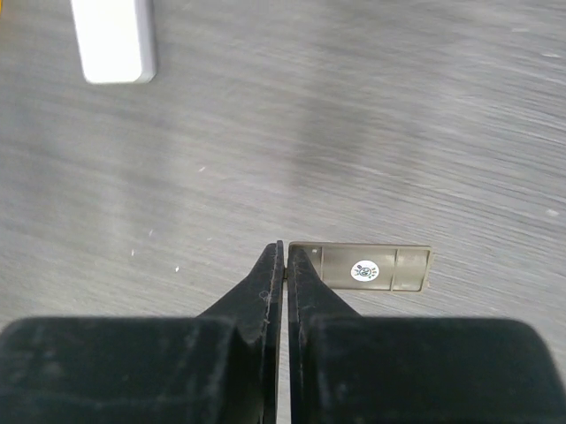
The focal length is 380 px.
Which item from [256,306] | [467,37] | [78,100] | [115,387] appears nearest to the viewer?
[115,387]

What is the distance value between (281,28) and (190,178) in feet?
0.360

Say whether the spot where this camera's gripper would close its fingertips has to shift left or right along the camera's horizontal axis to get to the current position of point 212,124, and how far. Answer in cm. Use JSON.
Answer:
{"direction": "left", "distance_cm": 4.5}

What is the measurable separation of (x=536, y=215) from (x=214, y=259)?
0.211 meters

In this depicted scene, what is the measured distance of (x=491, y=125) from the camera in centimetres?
21.8

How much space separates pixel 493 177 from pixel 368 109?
0.282ft

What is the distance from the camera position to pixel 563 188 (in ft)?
0.728

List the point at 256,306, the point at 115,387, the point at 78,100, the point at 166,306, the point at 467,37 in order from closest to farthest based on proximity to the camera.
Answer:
1. the point at 115,387
2. the point at 256,306
3. the point at 467,37
4. the point at 78,100
5. the point at 166,306

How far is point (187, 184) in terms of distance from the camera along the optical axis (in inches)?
10.17

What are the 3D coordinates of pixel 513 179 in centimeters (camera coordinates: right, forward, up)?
(13.9, 22.5, 1.9)

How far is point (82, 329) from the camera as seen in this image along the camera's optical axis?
34mm

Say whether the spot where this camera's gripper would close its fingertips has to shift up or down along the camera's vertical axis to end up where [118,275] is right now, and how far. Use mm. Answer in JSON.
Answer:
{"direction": "down", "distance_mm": 30}

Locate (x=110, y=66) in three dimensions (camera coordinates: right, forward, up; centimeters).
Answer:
(-9.9, 22.0, 8.3)

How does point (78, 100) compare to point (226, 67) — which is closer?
point (226, 67)

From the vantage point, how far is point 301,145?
0.239 metres

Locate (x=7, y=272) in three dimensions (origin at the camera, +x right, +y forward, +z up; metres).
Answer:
(-0.218, 0.305, -0.048)

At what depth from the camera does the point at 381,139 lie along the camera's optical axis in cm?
23.0

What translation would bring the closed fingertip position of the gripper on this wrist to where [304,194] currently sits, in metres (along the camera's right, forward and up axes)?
(0.013, 0.099, 0.029)

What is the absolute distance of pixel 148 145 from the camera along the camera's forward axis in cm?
25.4

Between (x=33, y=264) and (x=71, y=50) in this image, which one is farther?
(x=33, y=264)

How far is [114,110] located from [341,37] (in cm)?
15.1

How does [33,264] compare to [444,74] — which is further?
[33,264]

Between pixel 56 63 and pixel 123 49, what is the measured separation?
6.3 centimetres

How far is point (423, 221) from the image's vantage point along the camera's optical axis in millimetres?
241

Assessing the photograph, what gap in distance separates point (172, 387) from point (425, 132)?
224 mm

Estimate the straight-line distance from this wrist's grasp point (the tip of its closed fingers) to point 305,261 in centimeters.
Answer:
2.5

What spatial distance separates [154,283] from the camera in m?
0.287
